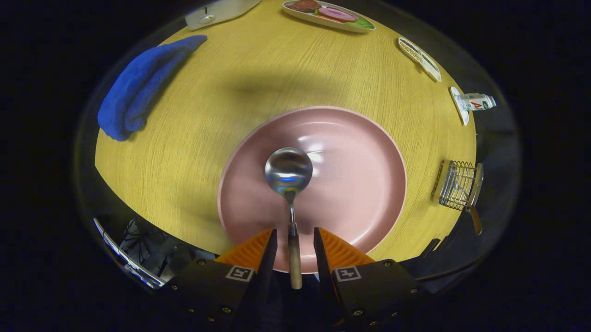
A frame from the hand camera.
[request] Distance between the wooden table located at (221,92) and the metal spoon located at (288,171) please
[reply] That's roughly 13.9 cm.
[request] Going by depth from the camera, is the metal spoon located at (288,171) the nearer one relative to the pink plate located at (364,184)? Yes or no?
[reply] Yes
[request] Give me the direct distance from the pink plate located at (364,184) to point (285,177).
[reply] approx 9.9 cm
